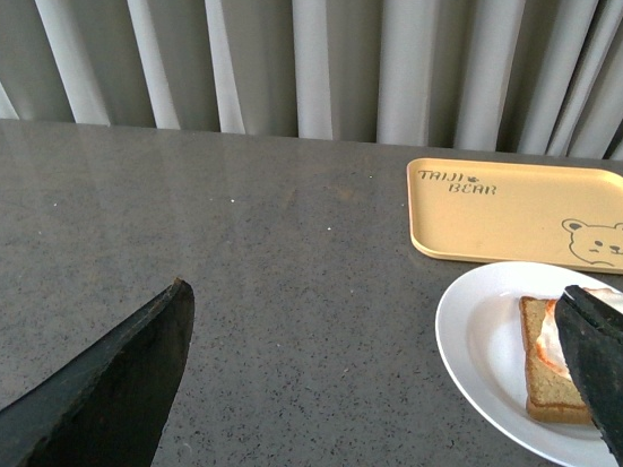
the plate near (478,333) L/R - Right.
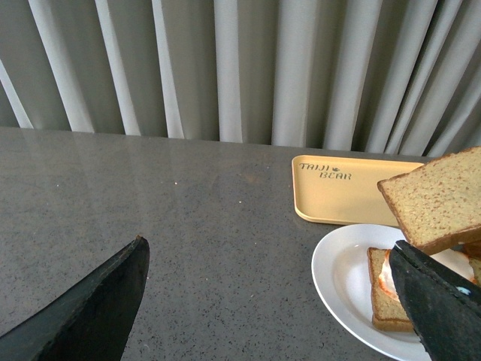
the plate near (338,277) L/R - Right.
